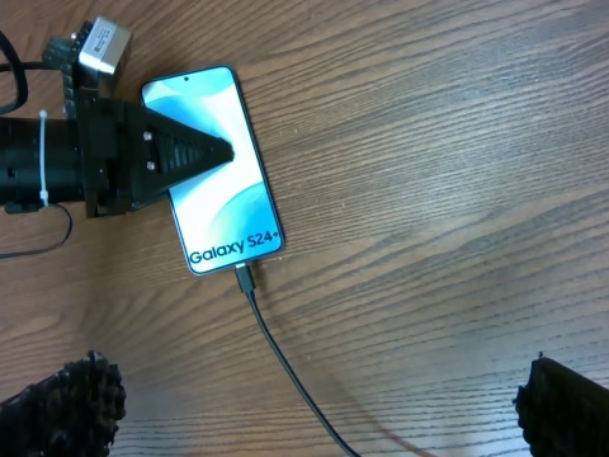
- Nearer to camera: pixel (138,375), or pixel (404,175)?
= pixel (404,175)
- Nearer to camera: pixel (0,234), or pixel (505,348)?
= pixel (505,348)
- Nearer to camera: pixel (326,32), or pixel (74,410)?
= pixel (74,410)
